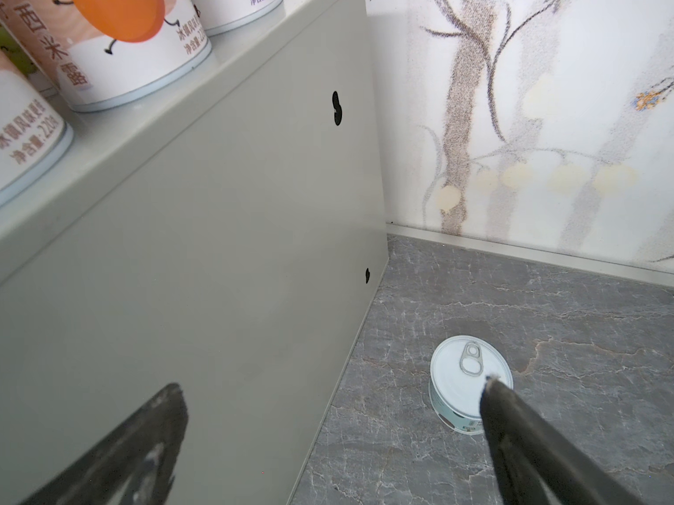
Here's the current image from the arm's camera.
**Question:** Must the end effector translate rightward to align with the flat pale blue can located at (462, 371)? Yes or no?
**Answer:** yes

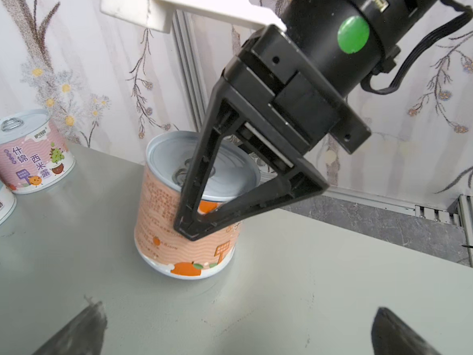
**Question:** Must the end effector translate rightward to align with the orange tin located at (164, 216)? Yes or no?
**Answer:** no

